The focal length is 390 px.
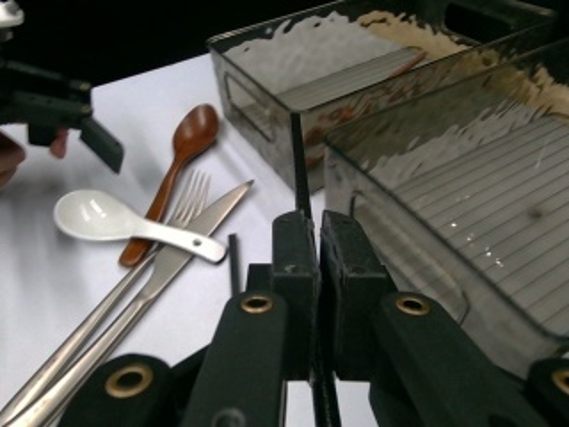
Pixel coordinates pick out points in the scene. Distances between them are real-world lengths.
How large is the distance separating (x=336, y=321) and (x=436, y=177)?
257 mm

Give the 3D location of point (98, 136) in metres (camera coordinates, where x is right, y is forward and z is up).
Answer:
(-0.132, 0.269, 0.055)

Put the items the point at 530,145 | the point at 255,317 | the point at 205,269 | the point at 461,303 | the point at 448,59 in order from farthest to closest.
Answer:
1. the point at 530,145
2. the point at 448,59
3. the point at 205,269
4. the point at 461,303
5. the point at 255,317

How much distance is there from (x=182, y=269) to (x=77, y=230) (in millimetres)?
85

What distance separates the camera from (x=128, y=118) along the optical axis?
402 millimetres

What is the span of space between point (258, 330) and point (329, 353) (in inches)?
1.08

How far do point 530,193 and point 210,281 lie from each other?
0.239 m

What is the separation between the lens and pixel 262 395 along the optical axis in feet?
0.161

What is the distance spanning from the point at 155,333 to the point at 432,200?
21.2cm

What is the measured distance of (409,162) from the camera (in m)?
0.290

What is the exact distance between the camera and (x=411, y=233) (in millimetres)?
185

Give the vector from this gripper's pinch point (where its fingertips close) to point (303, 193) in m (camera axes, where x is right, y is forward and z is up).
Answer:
(0.001, 0.022, 0.014)

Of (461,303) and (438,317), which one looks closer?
(438,317)

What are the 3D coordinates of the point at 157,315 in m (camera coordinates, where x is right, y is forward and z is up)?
(-0.080, 0.239, -0.064)

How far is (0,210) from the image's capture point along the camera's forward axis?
0.314 metres

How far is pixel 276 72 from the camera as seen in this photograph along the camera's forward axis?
39.4 cm

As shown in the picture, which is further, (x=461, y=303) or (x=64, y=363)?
(x=64, y=363)

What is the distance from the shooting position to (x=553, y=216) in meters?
0.270

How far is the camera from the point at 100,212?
0.940 ft

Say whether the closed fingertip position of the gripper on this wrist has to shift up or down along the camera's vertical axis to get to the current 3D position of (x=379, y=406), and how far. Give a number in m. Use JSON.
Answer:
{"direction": "down", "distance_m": 0.030}

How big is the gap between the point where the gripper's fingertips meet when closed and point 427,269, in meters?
0.102

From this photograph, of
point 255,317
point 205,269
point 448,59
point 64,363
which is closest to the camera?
point 255,317

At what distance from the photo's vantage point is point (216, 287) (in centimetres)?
25.1

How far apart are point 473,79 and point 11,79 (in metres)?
0.315

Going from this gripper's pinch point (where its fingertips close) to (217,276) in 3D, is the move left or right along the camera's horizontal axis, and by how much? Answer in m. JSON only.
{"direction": "left", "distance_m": 0.050}

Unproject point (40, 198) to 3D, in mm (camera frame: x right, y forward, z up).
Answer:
(-209, 323, 13)

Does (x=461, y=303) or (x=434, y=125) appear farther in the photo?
(x=434, y=125)
